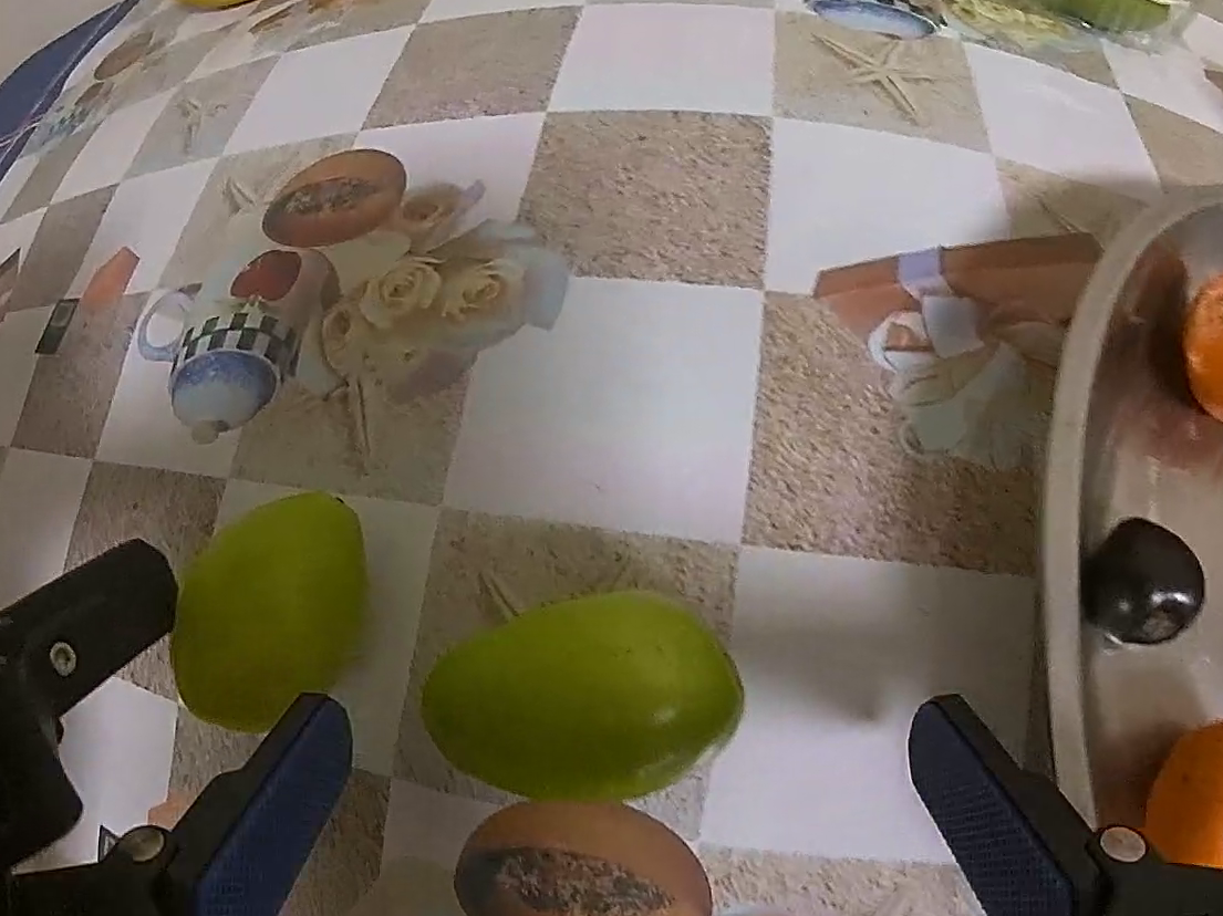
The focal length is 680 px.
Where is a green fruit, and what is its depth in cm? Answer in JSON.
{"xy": [588, 698], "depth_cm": 10.1}
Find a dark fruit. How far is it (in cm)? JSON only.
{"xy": [1141, 579], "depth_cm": 10.5}
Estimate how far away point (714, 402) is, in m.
0.146
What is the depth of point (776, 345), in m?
0.148
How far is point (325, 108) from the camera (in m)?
0.195
